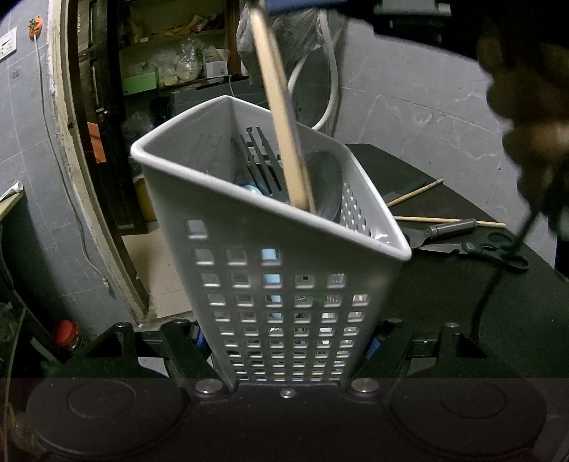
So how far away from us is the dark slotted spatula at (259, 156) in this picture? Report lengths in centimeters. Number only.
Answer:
15.9
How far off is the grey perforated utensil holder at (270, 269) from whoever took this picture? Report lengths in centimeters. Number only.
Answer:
7.6
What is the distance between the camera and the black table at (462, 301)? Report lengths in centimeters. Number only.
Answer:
23.4
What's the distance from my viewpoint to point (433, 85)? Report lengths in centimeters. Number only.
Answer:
41.2
